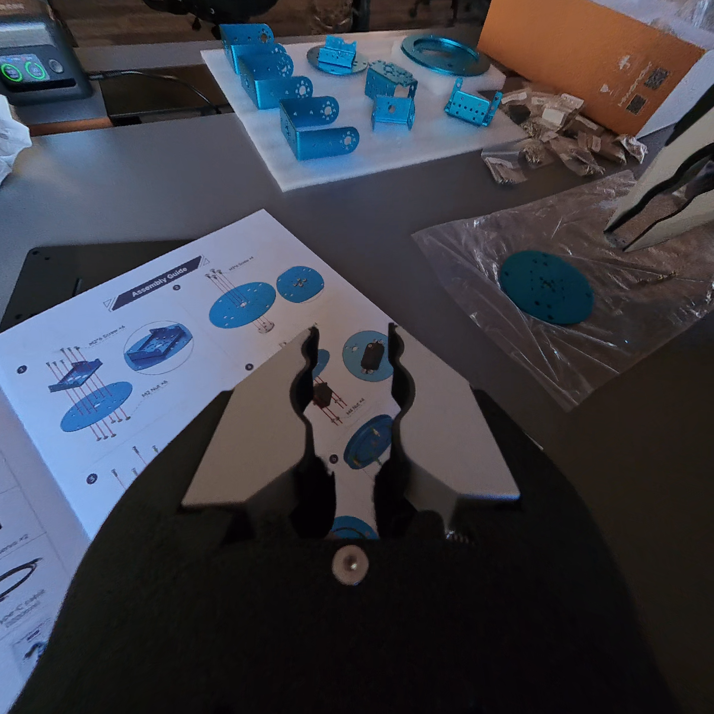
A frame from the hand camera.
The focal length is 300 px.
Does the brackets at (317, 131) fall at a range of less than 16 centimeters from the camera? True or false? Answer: false
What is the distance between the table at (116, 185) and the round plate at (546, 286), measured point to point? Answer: 38.1 centimeters
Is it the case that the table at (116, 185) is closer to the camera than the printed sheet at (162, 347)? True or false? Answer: false
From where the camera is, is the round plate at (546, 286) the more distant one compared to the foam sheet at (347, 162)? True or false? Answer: false
